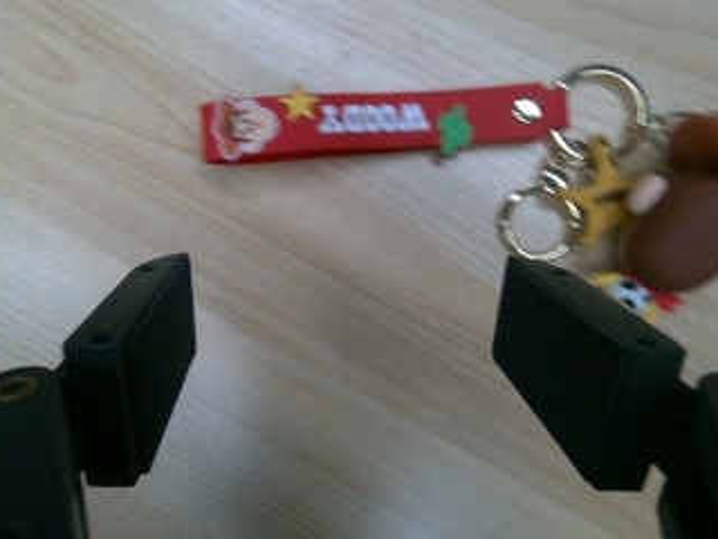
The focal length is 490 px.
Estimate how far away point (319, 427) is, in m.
0.15
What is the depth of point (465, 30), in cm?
15.2
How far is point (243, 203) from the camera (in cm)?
15.2
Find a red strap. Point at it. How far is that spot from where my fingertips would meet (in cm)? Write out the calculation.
Where the fingertips would meet: at (342, 297), depth ≈ 11.2 cm
Red strap: at (292, 126), depth ≈ 13.8 cm
Ahead = object depth − fingertip depth = 13.8 − 11.2 = 2.6 cm
Right of the fingertips ≈ -1.2 cm
Down from the fingertips ≈ -4.7 cm
Total distance = √(ahead² + right² + down²) = √(2.6² + (-1.2)² + (-4.7)²) = 5.5 cm
